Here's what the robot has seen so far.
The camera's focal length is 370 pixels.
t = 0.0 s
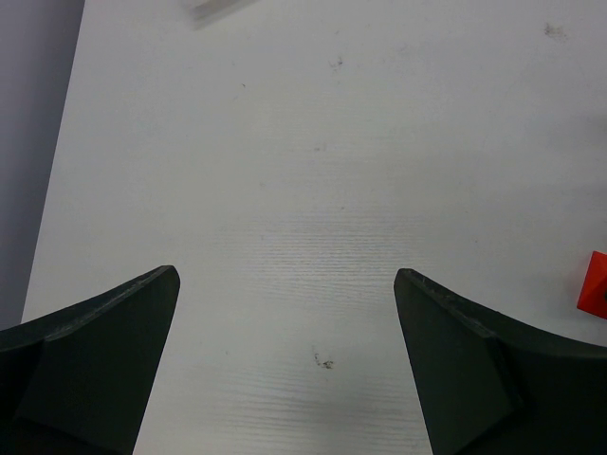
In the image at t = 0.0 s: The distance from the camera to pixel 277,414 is 29.3 cm.
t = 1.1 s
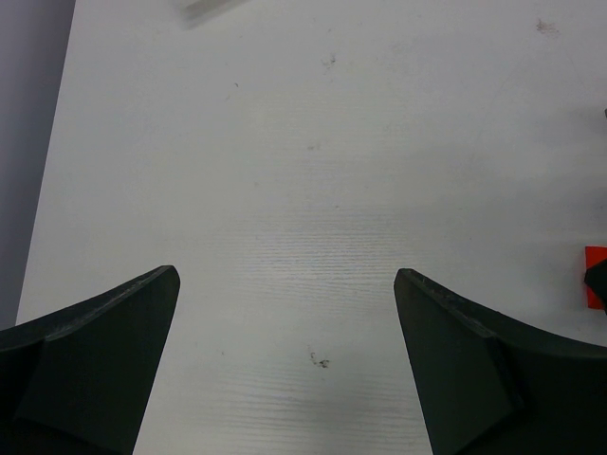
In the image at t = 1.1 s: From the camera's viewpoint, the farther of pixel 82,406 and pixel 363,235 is pixel 363,235.
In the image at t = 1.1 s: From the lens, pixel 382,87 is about 34.0 cm away.
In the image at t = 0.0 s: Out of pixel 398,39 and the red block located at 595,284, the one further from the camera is pixel 398,39.
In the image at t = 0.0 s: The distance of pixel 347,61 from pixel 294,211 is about 15.5 cm.
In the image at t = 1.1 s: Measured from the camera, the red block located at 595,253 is 28.5 cm away.
